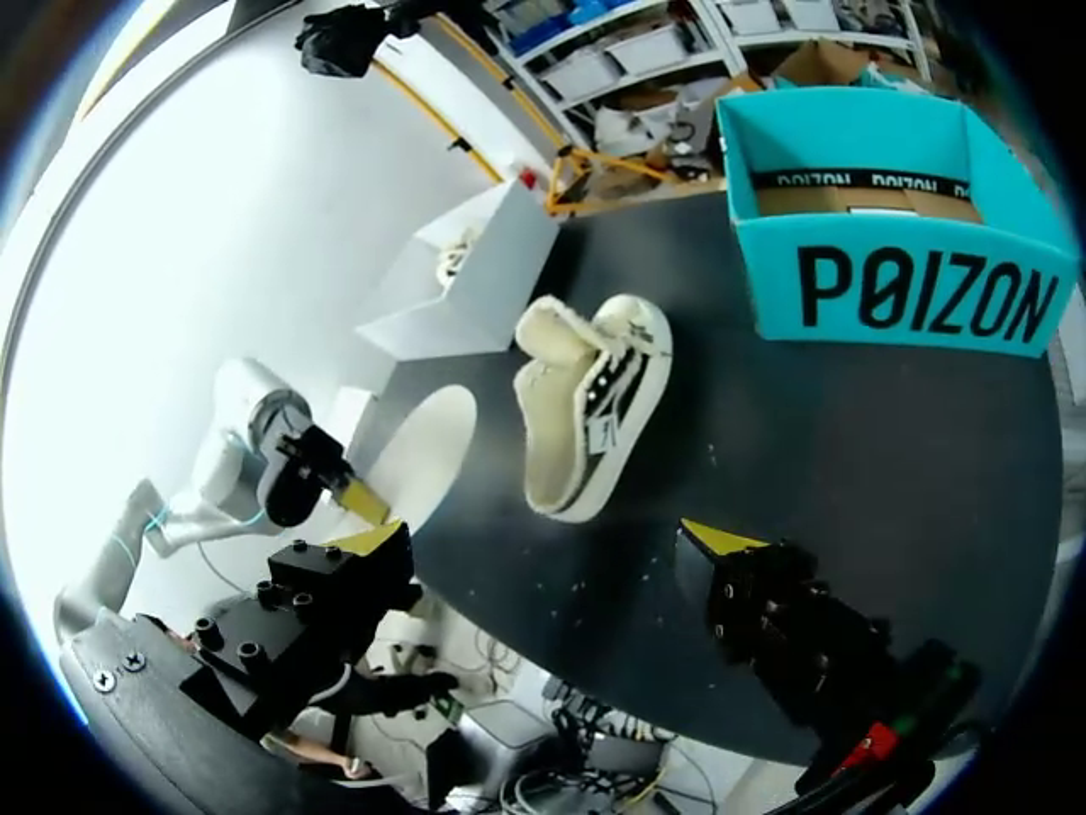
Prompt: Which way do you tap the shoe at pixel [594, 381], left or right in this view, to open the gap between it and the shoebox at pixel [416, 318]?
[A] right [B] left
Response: A

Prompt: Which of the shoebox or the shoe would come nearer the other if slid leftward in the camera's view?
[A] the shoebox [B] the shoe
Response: B

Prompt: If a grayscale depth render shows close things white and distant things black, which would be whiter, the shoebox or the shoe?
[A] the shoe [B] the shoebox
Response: A

